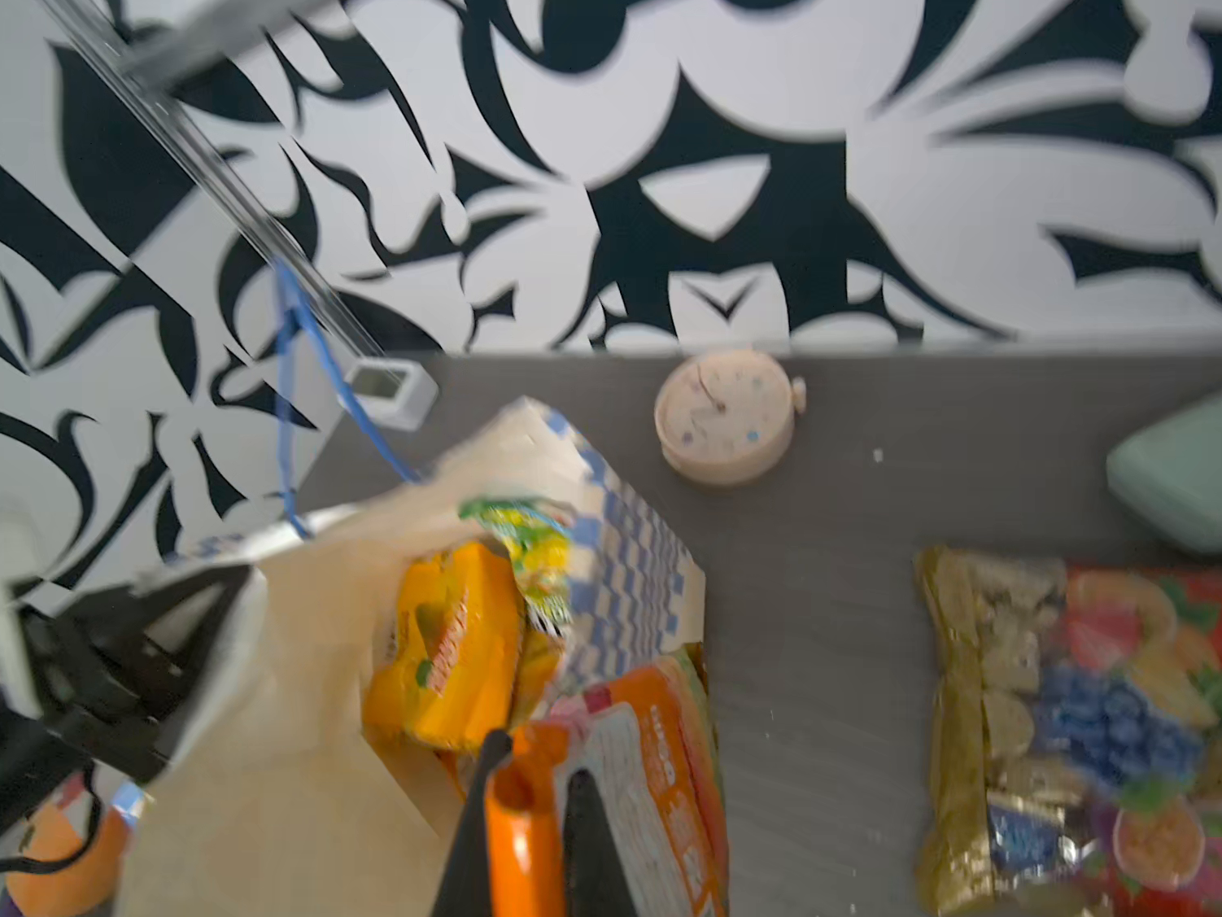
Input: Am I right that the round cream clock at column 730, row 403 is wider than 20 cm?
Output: no
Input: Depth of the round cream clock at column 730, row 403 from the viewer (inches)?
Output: 20.1 in.
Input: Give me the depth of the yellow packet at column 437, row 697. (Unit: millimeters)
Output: 401 mm, roughly.
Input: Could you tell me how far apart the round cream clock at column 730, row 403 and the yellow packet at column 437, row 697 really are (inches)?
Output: Estimated: 13.6 in.
